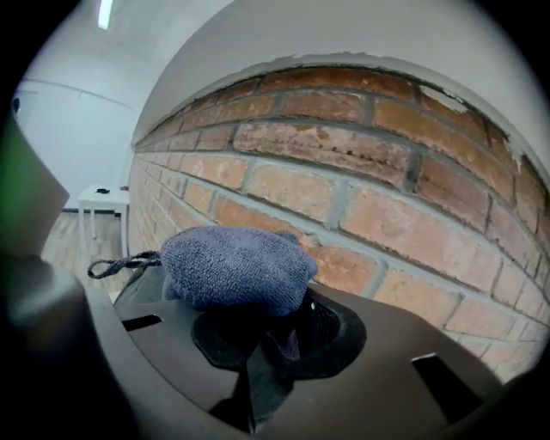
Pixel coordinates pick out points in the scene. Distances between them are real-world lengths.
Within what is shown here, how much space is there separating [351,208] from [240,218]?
0.440 ft

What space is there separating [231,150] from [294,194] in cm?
13.1

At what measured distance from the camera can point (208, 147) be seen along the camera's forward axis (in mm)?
215

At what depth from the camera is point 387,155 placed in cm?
9.7

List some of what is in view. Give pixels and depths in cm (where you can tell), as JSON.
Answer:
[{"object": "cloth", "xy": [236, 267]}, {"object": "red brick wall", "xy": [344, 180], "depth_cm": 11.6}]

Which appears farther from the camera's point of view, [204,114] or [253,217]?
[204,114]

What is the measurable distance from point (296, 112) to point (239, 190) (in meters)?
0.13

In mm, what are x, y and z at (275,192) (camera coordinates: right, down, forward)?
(-5, -30, 149)

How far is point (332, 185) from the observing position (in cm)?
12.1

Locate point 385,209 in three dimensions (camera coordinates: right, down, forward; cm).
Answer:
(9.6, -0.8, 10.0)

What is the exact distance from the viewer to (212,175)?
203mm

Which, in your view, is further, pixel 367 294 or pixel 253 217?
pixel 253 217

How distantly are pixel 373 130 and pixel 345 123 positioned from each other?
3.0cm

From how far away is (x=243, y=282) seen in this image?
66mm

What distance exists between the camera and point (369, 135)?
4.08 inches

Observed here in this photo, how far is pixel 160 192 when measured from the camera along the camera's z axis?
0.34 meters

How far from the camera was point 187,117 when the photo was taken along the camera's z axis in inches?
11.31
